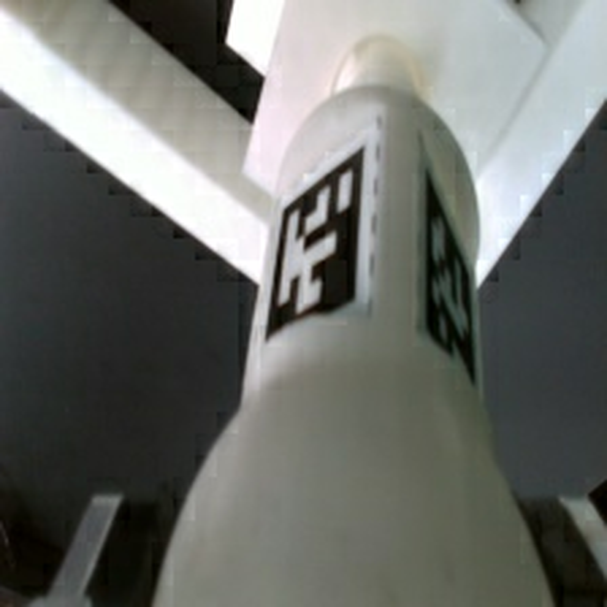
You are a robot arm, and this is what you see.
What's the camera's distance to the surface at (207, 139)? 167 millimeters.
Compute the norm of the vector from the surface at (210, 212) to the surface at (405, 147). 98 millimeters.
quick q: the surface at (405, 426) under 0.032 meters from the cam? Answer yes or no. No.
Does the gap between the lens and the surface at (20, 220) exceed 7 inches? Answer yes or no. Yes.
